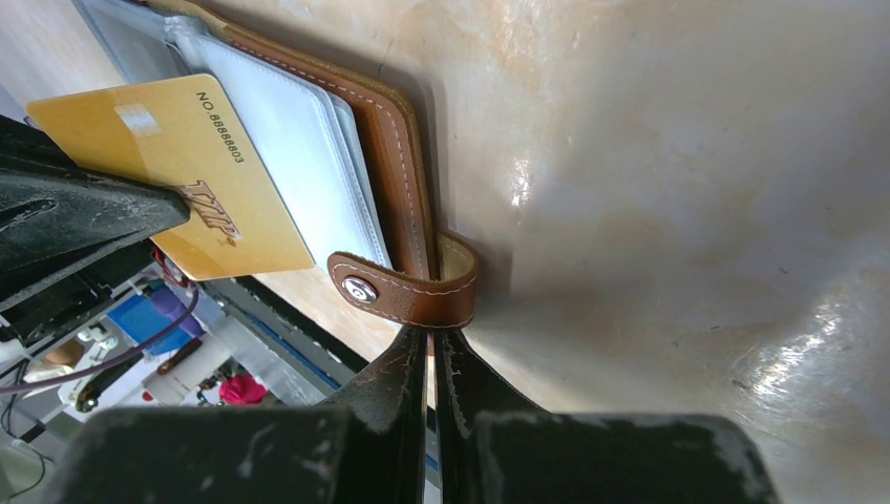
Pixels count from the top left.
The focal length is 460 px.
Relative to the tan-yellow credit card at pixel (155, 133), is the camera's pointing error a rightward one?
Yes
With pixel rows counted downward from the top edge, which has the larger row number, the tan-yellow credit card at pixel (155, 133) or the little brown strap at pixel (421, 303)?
The little brown strap
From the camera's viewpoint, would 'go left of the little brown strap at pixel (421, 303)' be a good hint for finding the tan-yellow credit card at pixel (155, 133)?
Yes
